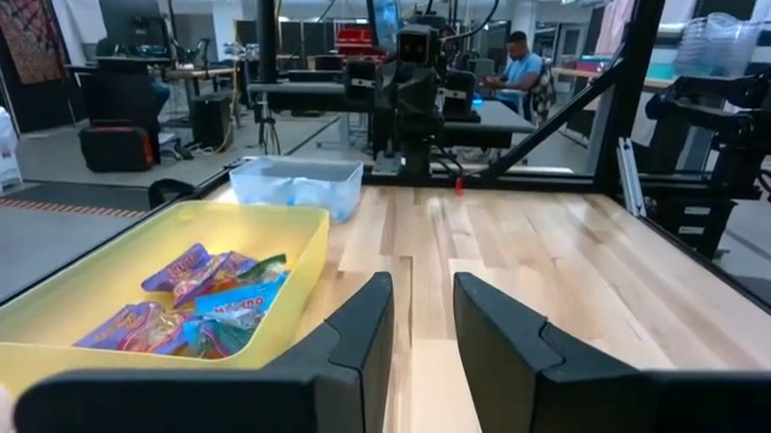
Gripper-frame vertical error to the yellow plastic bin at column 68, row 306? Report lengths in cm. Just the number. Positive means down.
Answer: 11.0
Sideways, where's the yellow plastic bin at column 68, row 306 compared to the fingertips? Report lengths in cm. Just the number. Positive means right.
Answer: -26.1
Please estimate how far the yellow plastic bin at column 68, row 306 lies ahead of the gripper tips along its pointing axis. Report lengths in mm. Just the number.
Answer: 162
